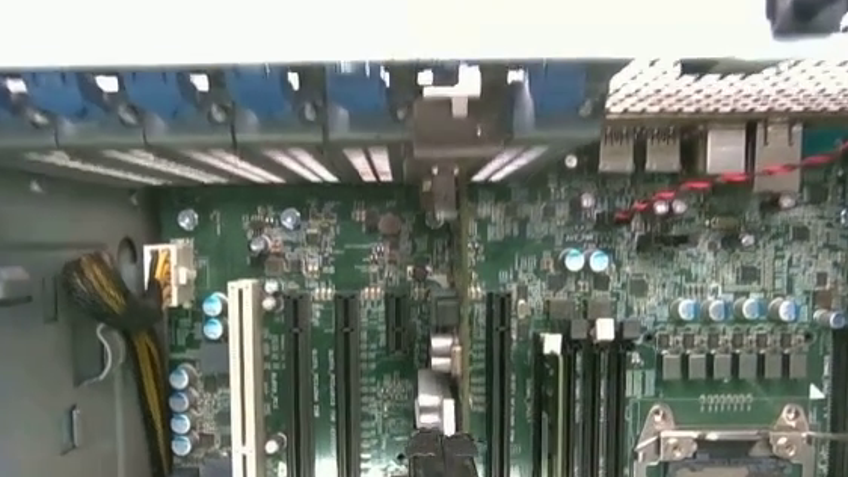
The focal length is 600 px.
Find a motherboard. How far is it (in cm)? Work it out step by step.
Location: (629, 341)
Opposite edges: (169, 350), (835, 350)
Apparent size = 835 - 169 = 666 px
Physical size ≈ 27.4 cm
Depth = focal length * physical size / apparent size = 600 * 27.4 / 666 = 24.7 cm
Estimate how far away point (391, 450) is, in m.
0.246
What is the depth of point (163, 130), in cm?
13.2
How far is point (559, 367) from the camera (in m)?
0.217
